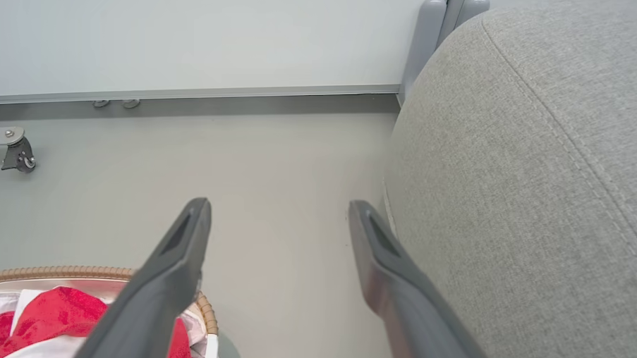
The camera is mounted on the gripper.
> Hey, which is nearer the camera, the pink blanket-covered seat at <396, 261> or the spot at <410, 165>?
I don't see a pink blanket-covered seat.
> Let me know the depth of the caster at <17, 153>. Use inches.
Somewhere near 21.7 inches.
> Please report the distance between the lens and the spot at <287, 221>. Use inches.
The depth is 21.7 inches.
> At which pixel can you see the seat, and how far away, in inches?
<555, 175>, 8.4 inches
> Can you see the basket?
yes
